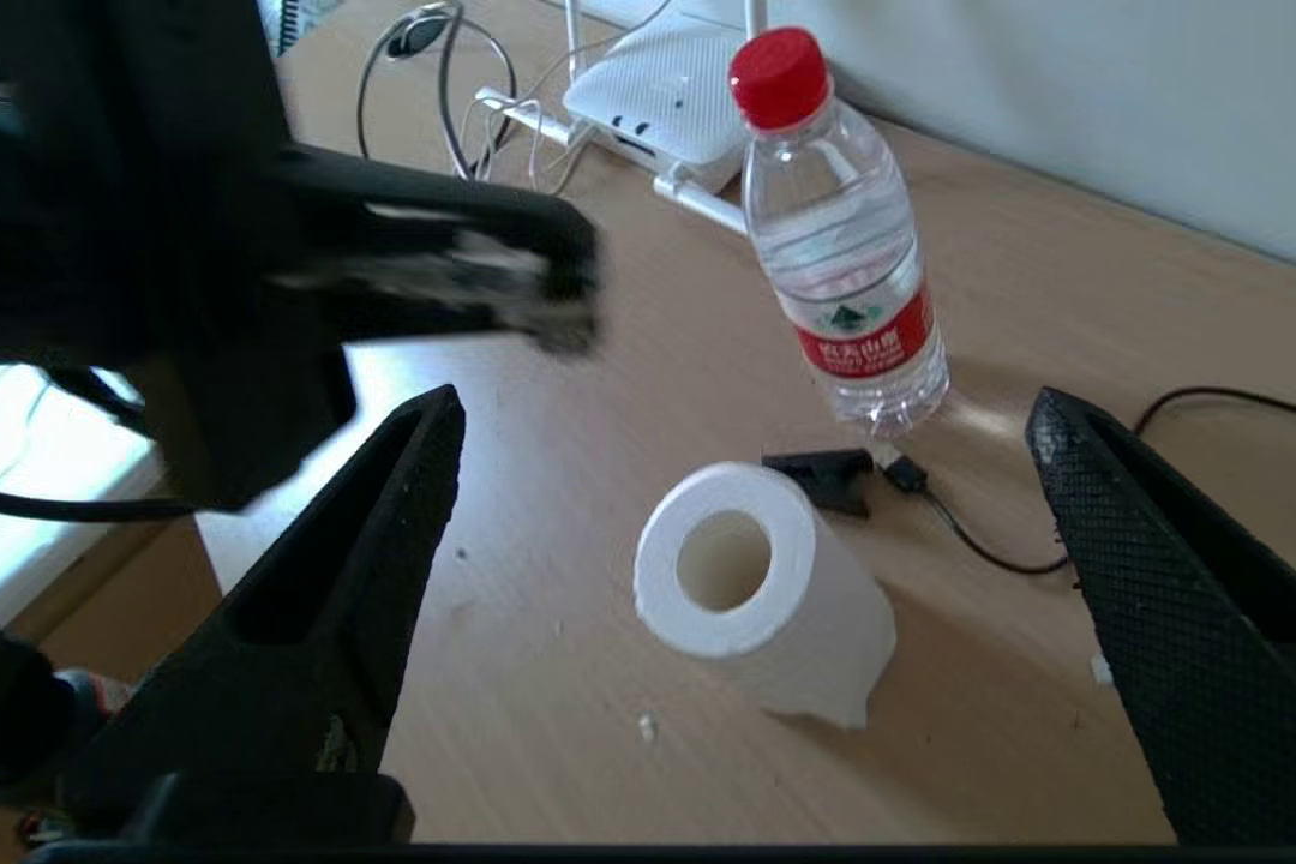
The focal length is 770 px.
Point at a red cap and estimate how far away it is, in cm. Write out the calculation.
Location: (775, 64)
Edges: (735, 100), (822, 56)
Size in pixels = √((822 − 735)² + (100 − 56)²) = 97 px
Actual size ≈ 3.4 cm
Depth = focal length × actual size ÷ size in pixels = 770 × 3.4 ÷ 97 = 27.0 cm
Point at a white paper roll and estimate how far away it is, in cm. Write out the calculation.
Location: (760, 598)
Edges: (722, 673), (822, 521)
Size in pixels = √((822 − 722)² + (673 − 521)²) = 182 px
Actual size ≈ 6.8 cm
Depth = focal length × actual size ÷ size in pixels = 770 × 6.8 ÷ 182 = 28.8 cm
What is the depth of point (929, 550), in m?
0.37
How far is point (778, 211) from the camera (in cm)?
31.6
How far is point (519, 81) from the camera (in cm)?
74.8
